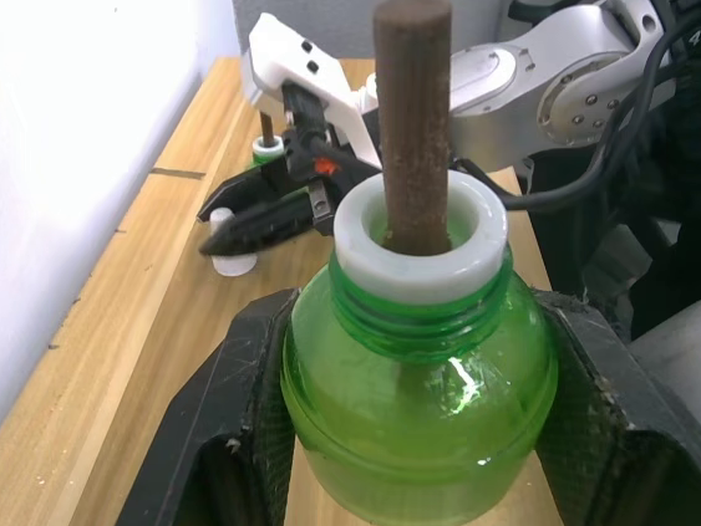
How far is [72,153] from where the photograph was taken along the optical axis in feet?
1.06

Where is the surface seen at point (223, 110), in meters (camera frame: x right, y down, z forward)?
(-0.120, -0.145, 0.469)

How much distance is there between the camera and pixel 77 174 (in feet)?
1.08

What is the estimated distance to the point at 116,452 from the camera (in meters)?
0.23

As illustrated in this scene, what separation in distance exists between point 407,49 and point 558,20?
22.4 cm

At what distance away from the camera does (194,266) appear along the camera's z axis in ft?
1.05

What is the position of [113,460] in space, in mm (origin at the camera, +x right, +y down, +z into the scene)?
(-110, 92, 228)

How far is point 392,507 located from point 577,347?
0.04 m

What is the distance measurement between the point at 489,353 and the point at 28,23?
1.067 feet

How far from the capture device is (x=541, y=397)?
68mm

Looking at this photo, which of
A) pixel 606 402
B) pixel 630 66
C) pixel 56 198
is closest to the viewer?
pixel 606 402

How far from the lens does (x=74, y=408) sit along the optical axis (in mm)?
250

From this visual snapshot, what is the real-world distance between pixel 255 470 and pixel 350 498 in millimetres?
23

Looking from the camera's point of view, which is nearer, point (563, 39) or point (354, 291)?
point (354, 291)

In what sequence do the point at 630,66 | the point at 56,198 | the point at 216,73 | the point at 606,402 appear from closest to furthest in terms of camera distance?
the point at 606,402
the point at 630,66
the point at 56,198
the point at 216,73

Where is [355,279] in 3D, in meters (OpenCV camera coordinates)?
(0.001, 0.002, 0.061)

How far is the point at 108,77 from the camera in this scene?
36.3 centimetres

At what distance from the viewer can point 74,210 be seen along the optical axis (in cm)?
32.4

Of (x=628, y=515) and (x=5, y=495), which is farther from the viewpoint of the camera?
(x=5, y=495)

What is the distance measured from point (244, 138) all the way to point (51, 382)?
0.823ft

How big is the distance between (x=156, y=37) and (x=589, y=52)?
1.200ft

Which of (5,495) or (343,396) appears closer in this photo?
(343,396)

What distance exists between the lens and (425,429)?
65mm
